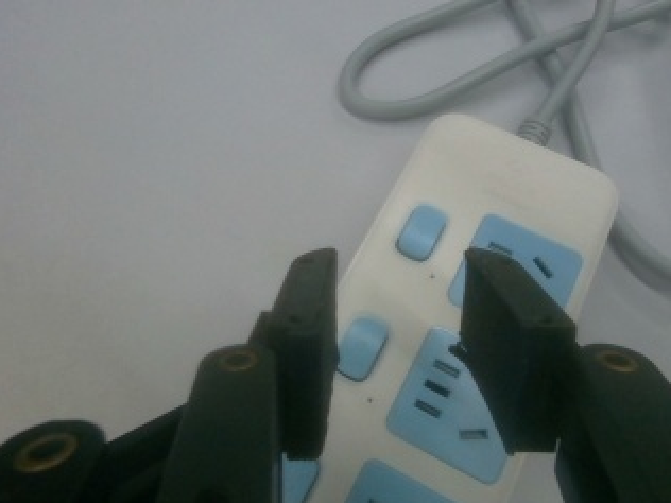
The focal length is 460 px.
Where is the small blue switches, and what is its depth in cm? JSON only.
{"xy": [423, 230], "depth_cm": 15.0}
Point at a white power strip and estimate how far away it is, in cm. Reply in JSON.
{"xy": [440, 306], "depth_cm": 14.2}
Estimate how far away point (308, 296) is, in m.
0.081
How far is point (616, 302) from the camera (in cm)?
17.3
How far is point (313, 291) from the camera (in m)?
0.082
